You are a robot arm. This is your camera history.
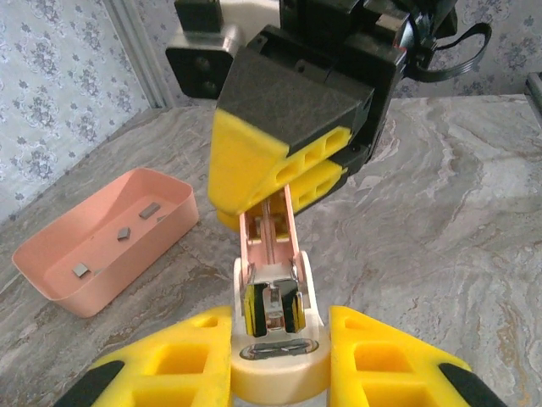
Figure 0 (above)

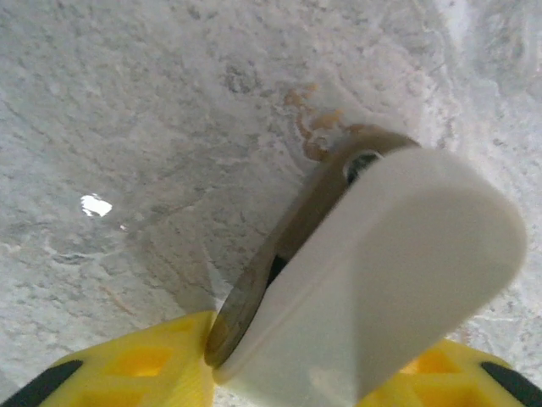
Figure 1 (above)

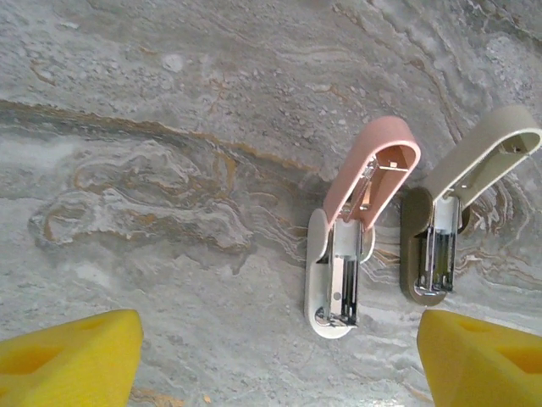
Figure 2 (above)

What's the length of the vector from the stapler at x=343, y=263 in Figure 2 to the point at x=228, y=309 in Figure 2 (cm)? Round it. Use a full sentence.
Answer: The distance separating the stapler at x=343, y=263 in Figure 2 and the point at x=228, y=309 in Figure 2 is roughly 6cm.
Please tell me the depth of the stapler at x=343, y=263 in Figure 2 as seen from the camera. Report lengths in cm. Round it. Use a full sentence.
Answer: From the lens, the stapler at x=343, y=263 in Figure 2 is about 17cm away.
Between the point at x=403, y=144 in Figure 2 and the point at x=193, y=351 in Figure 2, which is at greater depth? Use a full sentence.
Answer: Between the point at x=403, y=144 in Figure 2 and the point at x=193, y=351 in Figure 2, the more distant from the lens is the point at x=193, y=351 in Figure 2.
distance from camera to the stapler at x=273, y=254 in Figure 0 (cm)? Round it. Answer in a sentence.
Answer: The camera's distance to the stapler at x=273, y=254 in Figure 0 comes out to 13cm.
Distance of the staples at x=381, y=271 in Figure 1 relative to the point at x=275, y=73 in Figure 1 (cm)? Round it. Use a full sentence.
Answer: The vector from the point at x=275, y=73 in Figure 1 to the staples at x=381, y=271 in Figure 1 has a length of 5cm.
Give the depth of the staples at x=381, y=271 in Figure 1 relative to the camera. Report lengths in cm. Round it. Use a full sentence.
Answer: The range from the camera to the staples at x=381, y=271 in Figure 1 is 5cm.
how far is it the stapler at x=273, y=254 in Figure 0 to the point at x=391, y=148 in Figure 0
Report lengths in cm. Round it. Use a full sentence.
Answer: The estimated distance from the point at x=391, y=148 in Figure 0 to the stapler at x=273, y=254 in Figure 0 is 37cm.
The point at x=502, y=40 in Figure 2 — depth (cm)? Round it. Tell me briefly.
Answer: The point at x=502, y=40 in Figure 2 sits 23cm from the camera.
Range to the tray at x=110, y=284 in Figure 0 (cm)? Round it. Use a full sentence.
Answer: The tray at x=110, y=284 in Figure 0 lies at roughly 33cm from the camera.
